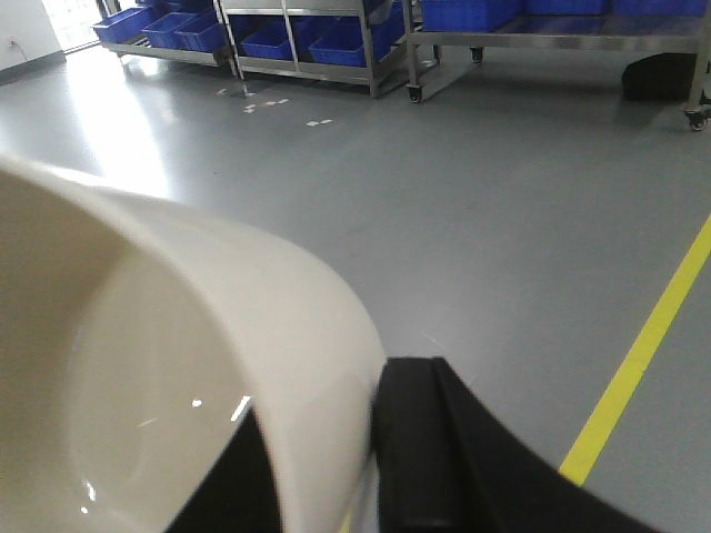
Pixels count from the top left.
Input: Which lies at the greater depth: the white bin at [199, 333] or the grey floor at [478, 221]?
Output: The grey floor lies farther out.
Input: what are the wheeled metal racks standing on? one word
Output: Floor
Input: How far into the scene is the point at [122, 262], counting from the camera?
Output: Somewhere near 0.17 meters.
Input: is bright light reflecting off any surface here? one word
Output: Yes
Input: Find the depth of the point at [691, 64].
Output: 2.41 meters from the camera.
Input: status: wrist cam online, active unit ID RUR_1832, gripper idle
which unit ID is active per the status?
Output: The active unit ID is RUR_1832.
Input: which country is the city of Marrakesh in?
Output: Marrakesh is in Morocco.
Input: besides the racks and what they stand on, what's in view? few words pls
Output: Curved cream object, blue bins, yellow line, black parts
